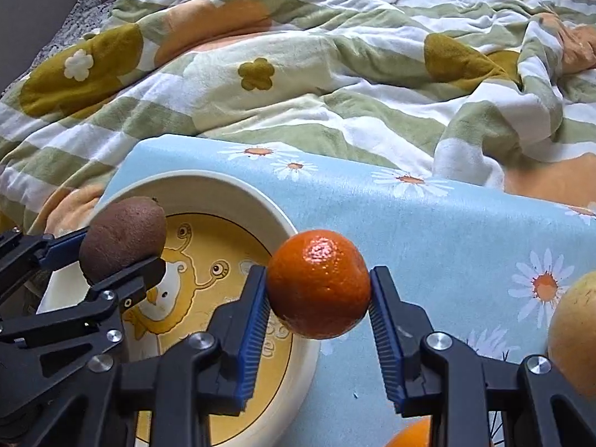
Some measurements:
> For the orange seen at (x=316, y=274) to end up at the daisy-print cloth seen at (x=489, y=262), does it shift right or left?
right
> If the robot picked up the orange seen at (x=316, y=274) and set it down at the daisy-print cloth seen at (x=489, y=262), would the object move farther from the camera or closer to the camera?
farther
> Is the orange seen at (x=316, y=274) narrow enough for a 1.8 cm grip? Answer yes or no.
no
